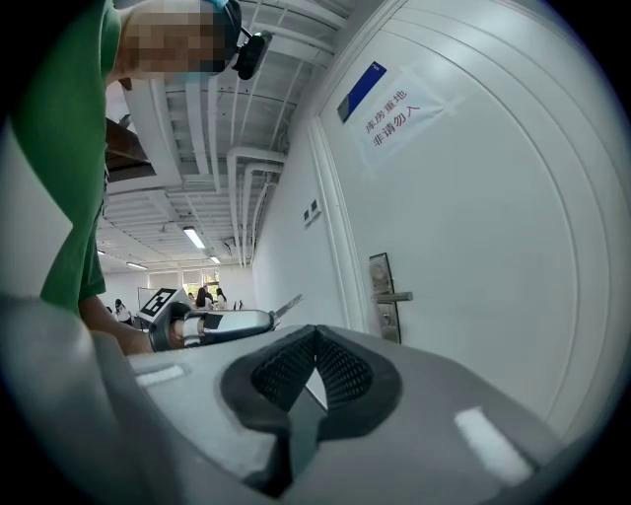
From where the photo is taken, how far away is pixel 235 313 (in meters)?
0.14

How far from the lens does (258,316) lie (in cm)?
13.1

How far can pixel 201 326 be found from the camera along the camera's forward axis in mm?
123

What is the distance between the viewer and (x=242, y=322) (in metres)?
0.13

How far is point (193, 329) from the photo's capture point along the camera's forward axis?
4.68 inches
